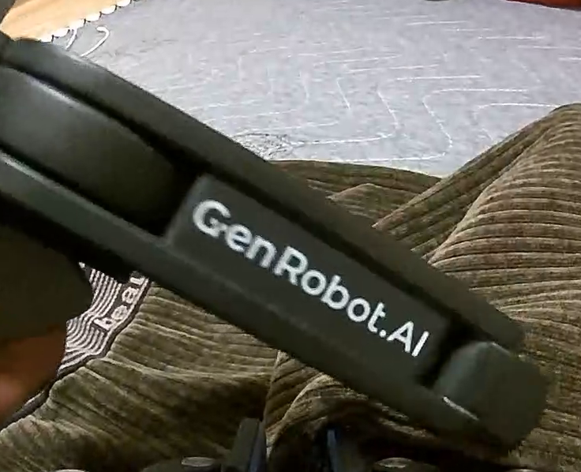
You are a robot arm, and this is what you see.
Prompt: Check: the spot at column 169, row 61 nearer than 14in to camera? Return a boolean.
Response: false

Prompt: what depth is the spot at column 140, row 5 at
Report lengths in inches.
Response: 41.2

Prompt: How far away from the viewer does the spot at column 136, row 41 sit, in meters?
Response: 0.858

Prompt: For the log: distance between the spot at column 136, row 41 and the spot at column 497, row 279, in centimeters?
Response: 80.1

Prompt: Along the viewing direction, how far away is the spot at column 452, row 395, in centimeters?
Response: 8.4

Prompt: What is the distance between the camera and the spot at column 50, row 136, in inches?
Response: 2.7

